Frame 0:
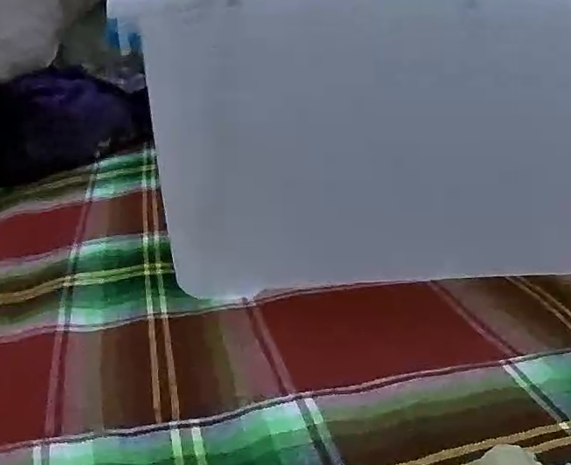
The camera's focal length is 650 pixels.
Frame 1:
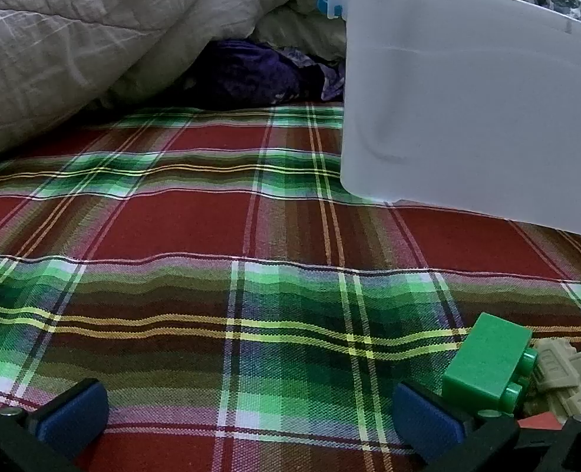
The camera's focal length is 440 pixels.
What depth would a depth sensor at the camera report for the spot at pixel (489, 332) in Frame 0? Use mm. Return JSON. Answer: {"result_mm": 253}
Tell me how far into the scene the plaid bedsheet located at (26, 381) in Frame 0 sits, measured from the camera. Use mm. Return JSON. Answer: {"result_mm": 243}
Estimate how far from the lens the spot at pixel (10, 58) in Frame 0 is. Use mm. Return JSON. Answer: {"result_mm": 455}
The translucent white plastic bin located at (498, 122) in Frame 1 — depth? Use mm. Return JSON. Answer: {"result_mm": 234}
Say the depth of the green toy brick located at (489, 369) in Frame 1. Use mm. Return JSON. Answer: {"result_mm": 118}
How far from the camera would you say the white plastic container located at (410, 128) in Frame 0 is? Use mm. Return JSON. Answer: {"result_mm": 259}
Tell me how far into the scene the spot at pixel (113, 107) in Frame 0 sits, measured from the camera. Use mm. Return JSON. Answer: {"result_mm": 511}
